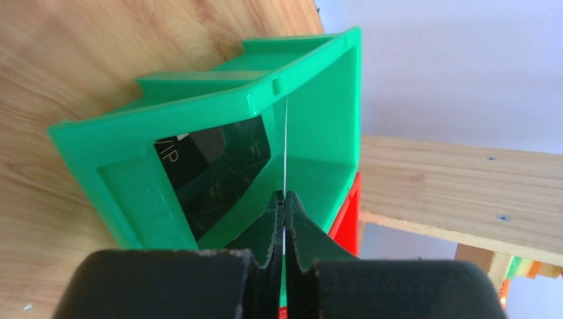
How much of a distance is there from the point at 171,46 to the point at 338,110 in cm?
12.7

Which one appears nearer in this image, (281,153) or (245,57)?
(245,57)

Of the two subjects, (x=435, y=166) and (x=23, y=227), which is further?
(x=435, y=166)

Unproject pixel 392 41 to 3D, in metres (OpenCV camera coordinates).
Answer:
(0.137, -0.157, 0.370)

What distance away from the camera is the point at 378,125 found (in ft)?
1.67

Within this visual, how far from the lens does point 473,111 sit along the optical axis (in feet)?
1.39

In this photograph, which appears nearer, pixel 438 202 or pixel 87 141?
pixel 87 141

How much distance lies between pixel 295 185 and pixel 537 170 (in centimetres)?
31.2

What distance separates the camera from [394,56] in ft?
1.27

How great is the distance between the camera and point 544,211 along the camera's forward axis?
11.02 inches

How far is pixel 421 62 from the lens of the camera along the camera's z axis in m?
0.38

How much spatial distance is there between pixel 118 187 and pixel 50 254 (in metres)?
0.05

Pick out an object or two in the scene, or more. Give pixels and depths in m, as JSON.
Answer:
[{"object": "black credit card", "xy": [212, 166], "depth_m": 0.195}, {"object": "green bin", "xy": [199, 100], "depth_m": 0.094}]

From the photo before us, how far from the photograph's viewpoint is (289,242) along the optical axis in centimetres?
8.3

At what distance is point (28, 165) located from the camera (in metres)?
0.11

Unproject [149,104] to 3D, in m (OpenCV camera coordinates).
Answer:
(-0.065, -0.027, 0.134)

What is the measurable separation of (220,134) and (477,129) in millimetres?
429

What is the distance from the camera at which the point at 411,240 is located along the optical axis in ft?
2.57
